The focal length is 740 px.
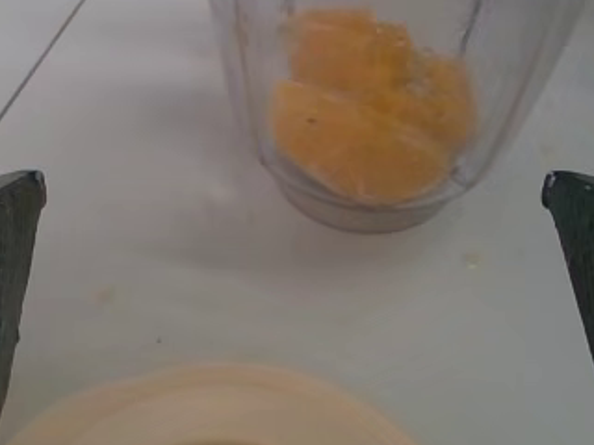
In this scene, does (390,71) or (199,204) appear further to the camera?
(199,204)

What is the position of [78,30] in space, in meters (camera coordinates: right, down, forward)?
(-0.106, -0.094, 0.345)

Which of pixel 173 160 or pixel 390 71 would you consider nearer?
pixel 390 71

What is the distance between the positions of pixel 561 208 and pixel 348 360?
0.471ft

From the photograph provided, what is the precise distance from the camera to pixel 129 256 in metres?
0.259

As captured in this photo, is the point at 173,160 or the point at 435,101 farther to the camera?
the point at 173,160

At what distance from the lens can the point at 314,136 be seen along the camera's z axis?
225 mm

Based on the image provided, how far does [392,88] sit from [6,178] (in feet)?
0.443

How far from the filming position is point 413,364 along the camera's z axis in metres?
0.235

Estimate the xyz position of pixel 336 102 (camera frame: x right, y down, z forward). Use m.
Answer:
(0.011, -0.035, 0.214)

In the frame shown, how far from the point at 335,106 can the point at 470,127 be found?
47mm

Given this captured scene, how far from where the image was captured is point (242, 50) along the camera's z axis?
0.214 meters

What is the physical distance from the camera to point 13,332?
85mm

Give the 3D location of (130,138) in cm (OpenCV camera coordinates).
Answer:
(-6.9, -3.5, 29.8)

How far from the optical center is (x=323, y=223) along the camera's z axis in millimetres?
269

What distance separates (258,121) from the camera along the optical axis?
233 millimetres

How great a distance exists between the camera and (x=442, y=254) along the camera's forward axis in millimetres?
264

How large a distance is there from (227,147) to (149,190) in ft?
0.124

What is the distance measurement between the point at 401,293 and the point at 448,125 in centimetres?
6.1

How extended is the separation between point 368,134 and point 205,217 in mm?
79

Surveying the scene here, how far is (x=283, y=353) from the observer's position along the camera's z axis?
236 millimetres
